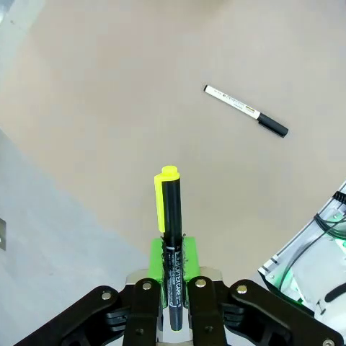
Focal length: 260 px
What's the straight distance from the surface at 14,52 over to the pen located at 172,217? [cm] Answer in JSON.
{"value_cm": 166.3}
Are the camera and the pen located at 172,217 separated by more than 30 centimetres? Answer in JSON.
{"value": false}
Of the surface at 24,10 and the surface at 110,182, which one is farther from the camera? Answer in JSON.
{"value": "surface at 24,10"}
Say the depth of the surface at 50,56. [cm] Answer in JSON.
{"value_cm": 38.3}
